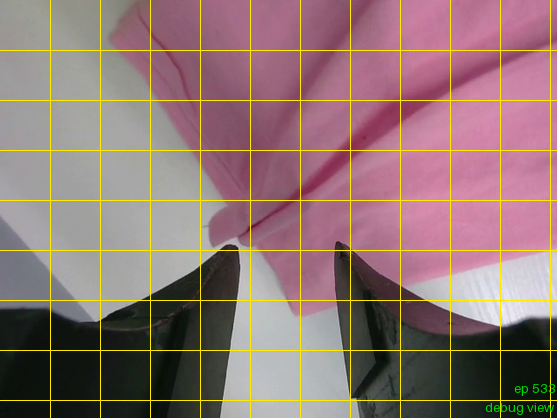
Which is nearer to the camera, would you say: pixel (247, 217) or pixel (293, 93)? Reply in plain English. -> Pixel (293, 93) is closer to the camera.
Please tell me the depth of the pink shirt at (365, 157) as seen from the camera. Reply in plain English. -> It's 7.1 inches away.
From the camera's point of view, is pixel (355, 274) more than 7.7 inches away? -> Nope.
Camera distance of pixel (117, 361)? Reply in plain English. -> Roughly 2.0 inches.
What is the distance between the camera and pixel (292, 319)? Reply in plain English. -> Somewhere near 9.7 inches.
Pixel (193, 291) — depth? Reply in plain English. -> It's about 3.6 inches away.
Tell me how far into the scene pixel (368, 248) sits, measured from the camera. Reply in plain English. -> 8.1 inches from the camera.
